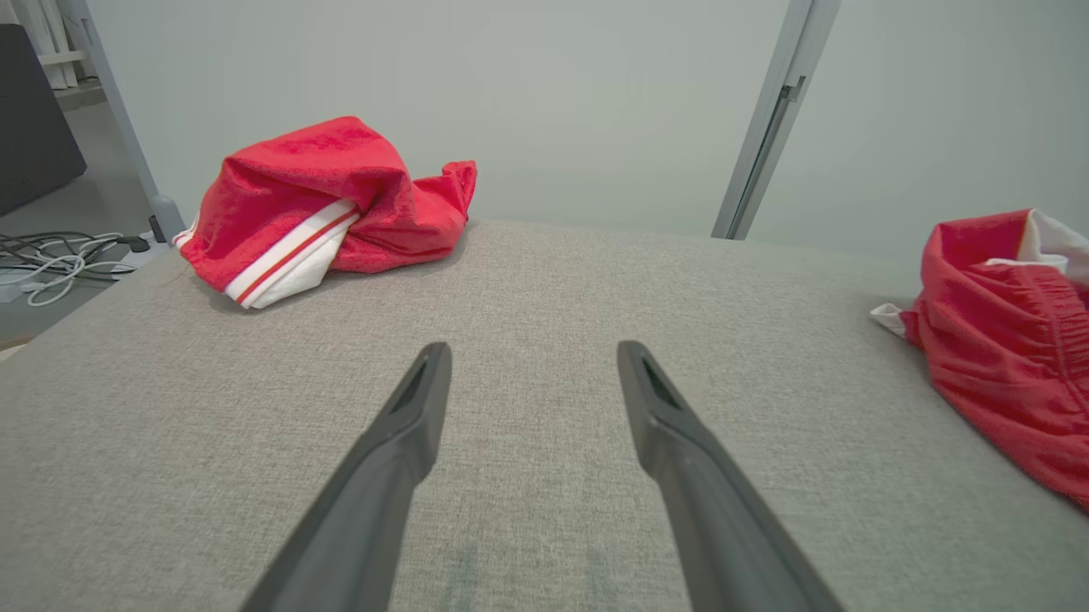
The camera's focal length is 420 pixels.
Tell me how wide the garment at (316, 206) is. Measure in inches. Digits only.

3.6

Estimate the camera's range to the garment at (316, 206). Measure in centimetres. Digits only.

26.3

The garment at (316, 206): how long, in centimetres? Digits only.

22.7

